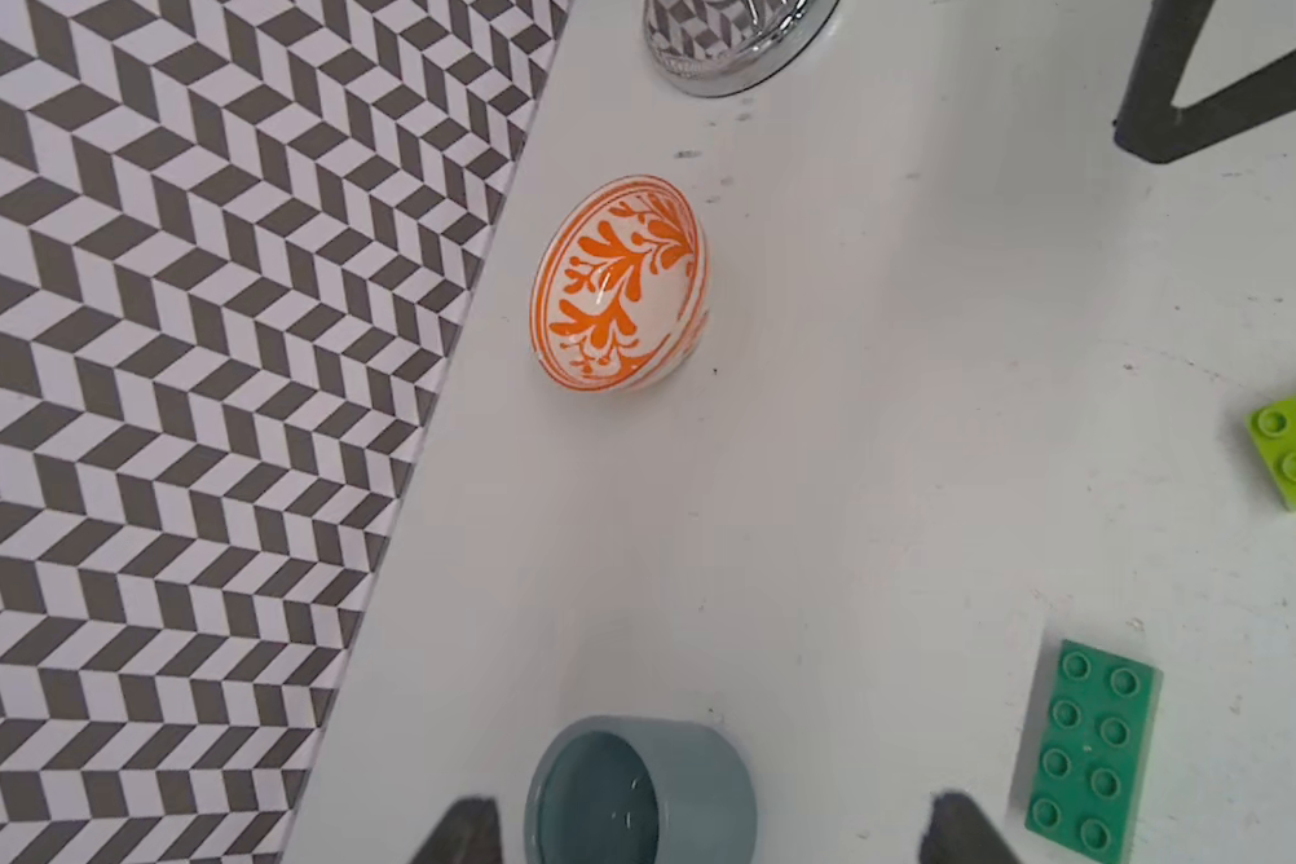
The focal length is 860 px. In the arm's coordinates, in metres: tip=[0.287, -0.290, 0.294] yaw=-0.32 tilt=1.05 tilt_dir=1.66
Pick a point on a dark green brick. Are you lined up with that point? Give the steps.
Dark green brick: pixel (1090, 753)
Spot straight below the gripper: (1131, 790)
Gap right in the picture ≈ -0.011 m
Gap up in the picture ≈ 0.010 m
Picture right, in the arm's axes = (cos(yaw), sin(yaw)) = (cos(-0.32), sin(-0.32)) = (0.949, -0.315)
Picture up, in the arm's axes = (-sin(yaw), cos(yaw)) = (0.315, 0.949)
Move = gap right × picture right + gap up × picture up = -0.011 × (0.949, -0.315) + 0.010 × (0.315, 0.949) = (-0.007, 0.013) m
Goal = tip + move = (0.287, -0.290) + (-0.007, 0.013) = (0.280, -0.277) m
Length of the move = √((-0.007)² + 0.013²) = 0.015 m
Lined up (within 0.02 m)? 0.015 < 0.02, so yes
